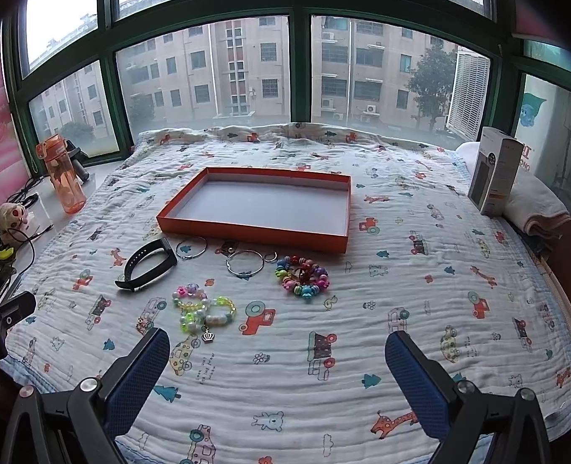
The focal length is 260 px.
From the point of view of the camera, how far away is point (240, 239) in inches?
14.52

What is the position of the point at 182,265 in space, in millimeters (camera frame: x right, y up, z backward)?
(-143, -45, -337)

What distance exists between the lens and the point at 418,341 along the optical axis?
23.7cm

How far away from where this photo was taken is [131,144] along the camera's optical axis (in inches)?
30.17

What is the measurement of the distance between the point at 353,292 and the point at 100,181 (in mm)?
790

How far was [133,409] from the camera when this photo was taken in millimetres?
62

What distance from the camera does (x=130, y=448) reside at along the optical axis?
13.7 centimetres

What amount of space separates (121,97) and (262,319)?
86.3cm

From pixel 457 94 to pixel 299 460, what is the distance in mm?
913

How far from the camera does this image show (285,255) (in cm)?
35.1

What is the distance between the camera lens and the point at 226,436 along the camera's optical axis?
0.162 metres

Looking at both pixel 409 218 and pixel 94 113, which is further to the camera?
pixel 94 113

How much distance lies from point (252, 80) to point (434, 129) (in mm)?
562

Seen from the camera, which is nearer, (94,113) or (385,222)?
(385,222)

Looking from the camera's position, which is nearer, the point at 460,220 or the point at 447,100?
the point at 460,220

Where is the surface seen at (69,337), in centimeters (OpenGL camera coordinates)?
(-28.2, -13.1, -22.7)

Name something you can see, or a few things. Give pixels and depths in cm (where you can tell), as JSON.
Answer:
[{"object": "multicoloured bead bracelet", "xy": [302, 279]}, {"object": "empty orange tray", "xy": [258, 239], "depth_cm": 36.2}, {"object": "orange water bottle", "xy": [63, 174]}, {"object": "white box", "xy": [495, 174]}, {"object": "crown charm", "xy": [206, 336], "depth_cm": 25.0}, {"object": "black wristband", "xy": [147, 264]}]

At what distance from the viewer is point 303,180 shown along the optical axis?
494 millimetres
